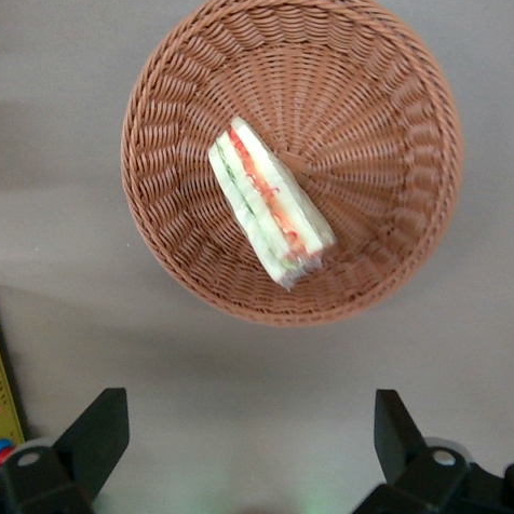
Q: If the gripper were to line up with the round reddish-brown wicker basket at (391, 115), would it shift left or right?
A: Right
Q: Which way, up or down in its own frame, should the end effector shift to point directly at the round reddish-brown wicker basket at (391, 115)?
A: Up
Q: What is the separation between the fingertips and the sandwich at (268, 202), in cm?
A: 19.4 centimeters
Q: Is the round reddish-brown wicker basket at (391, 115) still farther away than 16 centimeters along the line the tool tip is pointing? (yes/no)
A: Yes
